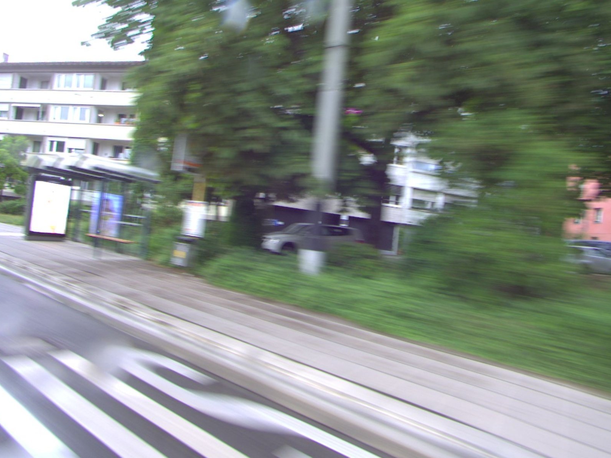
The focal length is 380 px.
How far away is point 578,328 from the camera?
520 cm

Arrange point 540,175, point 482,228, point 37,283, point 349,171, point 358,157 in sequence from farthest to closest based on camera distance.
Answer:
point 358,157 → point 349,171 → point 37,283 → point 482,228 → point 540,175

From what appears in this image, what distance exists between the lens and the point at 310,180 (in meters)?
8.42

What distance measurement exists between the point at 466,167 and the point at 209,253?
7.21m

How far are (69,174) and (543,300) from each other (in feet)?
44.8

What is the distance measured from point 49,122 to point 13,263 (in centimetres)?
3220

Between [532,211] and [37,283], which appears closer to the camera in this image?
[532,211]

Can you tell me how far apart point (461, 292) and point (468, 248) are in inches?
38.5

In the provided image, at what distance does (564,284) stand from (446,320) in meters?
2.05

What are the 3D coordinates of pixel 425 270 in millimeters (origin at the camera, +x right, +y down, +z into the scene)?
(2270, 758, 6990)

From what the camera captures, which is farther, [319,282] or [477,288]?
[319,282]

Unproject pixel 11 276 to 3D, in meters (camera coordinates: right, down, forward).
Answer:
(-6.28, 1.00, 8.43)

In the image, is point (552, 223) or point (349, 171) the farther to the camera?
point (349, 171)

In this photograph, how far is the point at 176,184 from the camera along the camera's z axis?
50.4 ft

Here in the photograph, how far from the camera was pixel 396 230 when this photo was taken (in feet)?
93.3

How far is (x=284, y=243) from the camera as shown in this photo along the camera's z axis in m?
16.0

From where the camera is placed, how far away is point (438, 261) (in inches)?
285

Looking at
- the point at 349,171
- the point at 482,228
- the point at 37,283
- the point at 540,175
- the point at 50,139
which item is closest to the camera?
the point at 540,175

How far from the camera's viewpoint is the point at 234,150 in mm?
9561

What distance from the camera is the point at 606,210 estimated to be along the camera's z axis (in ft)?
139

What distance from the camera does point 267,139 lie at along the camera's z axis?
852 centimetres

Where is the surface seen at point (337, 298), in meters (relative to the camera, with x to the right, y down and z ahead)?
(0.63, 1.30, 7.21)

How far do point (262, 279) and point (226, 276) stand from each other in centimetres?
100
